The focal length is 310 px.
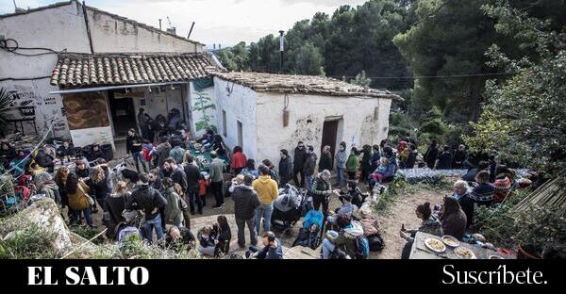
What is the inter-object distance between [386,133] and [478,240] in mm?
7106

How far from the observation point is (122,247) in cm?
364

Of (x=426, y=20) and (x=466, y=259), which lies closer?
(x=466, y=259)

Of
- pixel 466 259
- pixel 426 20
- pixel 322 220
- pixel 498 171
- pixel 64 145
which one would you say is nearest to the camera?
pixel 466 259

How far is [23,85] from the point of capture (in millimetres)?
11844

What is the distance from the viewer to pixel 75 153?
10805mm

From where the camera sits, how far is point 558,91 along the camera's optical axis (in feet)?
15.4

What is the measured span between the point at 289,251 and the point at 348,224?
1447 millimetres

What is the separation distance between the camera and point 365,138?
11.6 metres

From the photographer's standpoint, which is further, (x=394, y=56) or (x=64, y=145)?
(x=394, y=56)

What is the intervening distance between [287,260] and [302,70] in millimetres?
32259

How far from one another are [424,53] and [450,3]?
2.66 metres

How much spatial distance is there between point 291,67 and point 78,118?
1071 inches

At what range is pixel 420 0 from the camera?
17.3 m

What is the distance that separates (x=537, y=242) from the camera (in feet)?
15.0

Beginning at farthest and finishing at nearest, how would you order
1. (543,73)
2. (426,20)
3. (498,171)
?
(426,20) → (498,171) → (543,73)

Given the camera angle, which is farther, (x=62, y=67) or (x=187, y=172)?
(x=62, y=67)

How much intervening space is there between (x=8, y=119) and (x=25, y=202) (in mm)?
8401

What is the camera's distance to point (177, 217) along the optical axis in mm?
6262

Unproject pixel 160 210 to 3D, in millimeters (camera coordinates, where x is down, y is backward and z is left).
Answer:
(1288, -6191, 2471)

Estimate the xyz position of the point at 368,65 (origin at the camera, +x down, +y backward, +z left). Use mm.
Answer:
(-9562, -35875, -10004)

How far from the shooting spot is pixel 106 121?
38.3ft

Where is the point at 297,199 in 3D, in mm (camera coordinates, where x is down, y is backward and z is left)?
(1228, -7180, -343)
